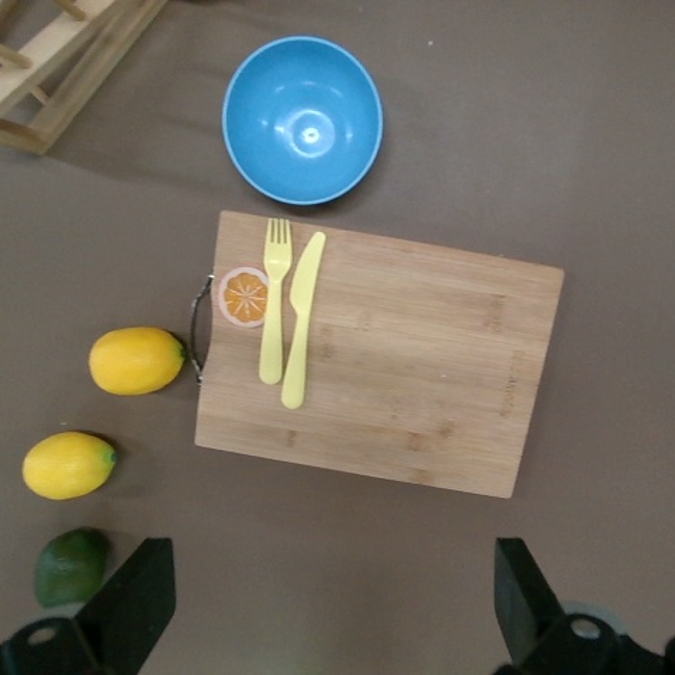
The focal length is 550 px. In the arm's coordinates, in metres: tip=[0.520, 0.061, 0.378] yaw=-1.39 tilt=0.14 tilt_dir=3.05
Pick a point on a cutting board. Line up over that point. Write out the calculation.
Cutting board: pixel (429, 336)
Going straight down, the gripper lands at: (373, 323)
Offset right in the image ≈ 0.054 m
Offset up in the image ≈ -0.014 m
Image right, in the arm's axes = (cos(yaw), sin(yaw)) = (cos(-1.39), sin(-1.39)) = (0.180, -0.984)
Image up, in the arm's axes = (-sin(yaw), cos(yaw)) = (0.984, 0.180)
Move = offset right · image right + offset up · image up = 0.054 · (0.180, -0.984) + (-0.014) · (0.984, 0.180) = (-0.004, -0.056) m
New position = tip + move = (0.520, 0.061) + (-0.004, -0.056) = (0.516, 0.005) m
Length of the move = √((-0.004)² + (-0.056)²) = 0.056 m
Lined up before moving (within 0.02 m)? 0.056 ≥ 0.02, so no
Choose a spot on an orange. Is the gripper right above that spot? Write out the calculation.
Orange: pixel (242, 294)
Going straight down, the gripper lands at: (373, 323)
Offset right in the image ≈ -0.125 m
Offset up in the image ≈ 0.030 m
Image right, in the arm's axes = (cos(yaw), sin(yaw)) = (cos(-1.39), sin(-1.39)) = (0.180, -0.984)
Image up, in the arm's axes = (-sin(yaw), cos(yaw)) = (0.984, 0.180)
Move = offset right · image right + offset up · image up = -0.125 · (0.180, -0.984) + 0.030 · (0.984, 0.180) = (0.007, 0.128) m
New position = tip + move = (0.520, 0.061) + (0.007, 0.128) = (0.527, 0.189) m
Length of the move = √(0.007² + 0.128²) = 0.128 m
Lined up (within 0.02 m)? 0.128 ≥ 0.02, so no
